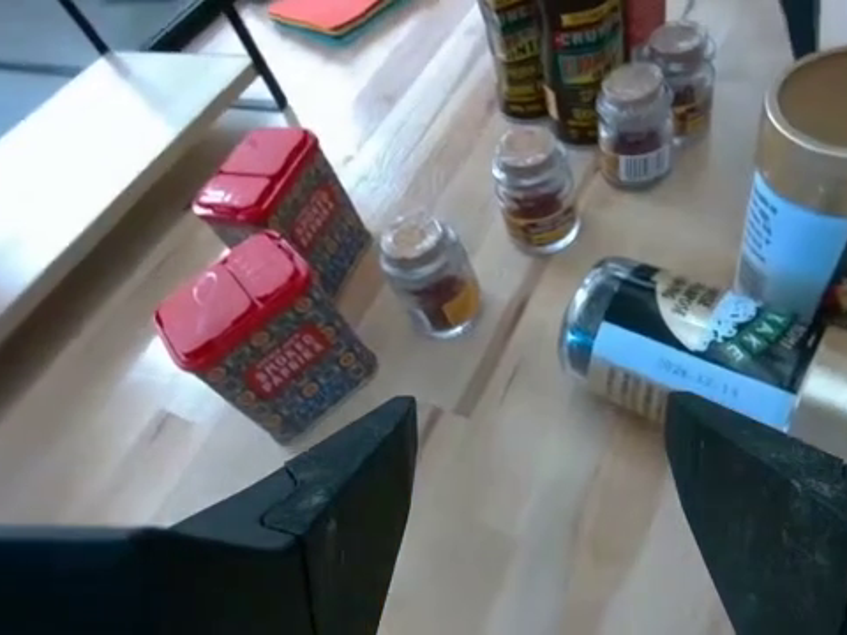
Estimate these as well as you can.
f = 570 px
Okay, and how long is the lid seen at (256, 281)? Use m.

0.06 m

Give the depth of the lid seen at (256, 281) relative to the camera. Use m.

0.24 m

